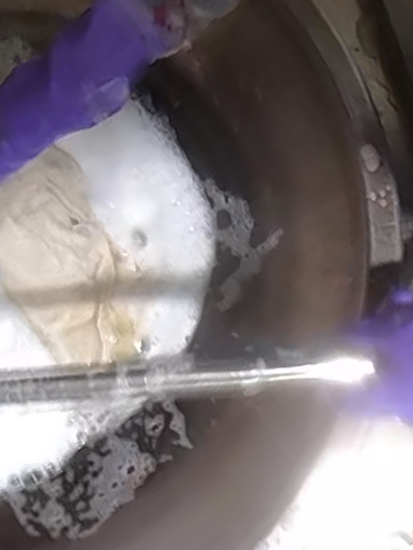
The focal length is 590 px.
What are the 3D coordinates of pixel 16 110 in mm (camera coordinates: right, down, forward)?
(-161, -139, 494)

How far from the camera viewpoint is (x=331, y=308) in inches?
21.55

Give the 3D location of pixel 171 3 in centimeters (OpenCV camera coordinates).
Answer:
(-2.6, -20.1, 43.4)

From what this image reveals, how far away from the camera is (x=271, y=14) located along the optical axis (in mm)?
605

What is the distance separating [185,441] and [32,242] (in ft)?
0.855

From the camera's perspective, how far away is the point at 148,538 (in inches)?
21.16

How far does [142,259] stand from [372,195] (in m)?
0.275

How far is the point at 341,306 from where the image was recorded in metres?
0.539

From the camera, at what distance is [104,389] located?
1.260 feet

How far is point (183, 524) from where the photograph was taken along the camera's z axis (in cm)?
52.7

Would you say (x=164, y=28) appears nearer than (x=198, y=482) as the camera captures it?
Yes

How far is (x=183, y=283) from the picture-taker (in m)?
0.673

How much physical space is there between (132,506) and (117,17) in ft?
1.442

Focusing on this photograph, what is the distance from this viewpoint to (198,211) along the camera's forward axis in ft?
2.233

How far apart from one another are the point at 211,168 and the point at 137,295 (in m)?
0.169

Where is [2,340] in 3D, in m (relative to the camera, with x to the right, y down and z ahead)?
(-0.223, 0.072, 0.640)

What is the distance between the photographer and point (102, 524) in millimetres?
575

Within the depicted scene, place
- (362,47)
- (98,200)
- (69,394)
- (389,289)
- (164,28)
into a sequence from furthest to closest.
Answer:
(98,200) → (362,47) → (389,289) → (164,28) → (69,394)

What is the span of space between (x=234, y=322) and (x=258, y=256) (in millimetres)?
75

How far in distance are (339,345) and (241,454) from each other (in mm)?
196

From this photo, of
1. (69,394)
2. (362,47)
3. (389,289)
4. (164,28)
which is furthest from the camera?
(362,47)

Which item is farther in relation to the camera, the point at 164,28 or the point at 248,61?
the point at 248,61

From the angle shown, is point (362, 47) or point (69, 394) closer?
point (69, 394)
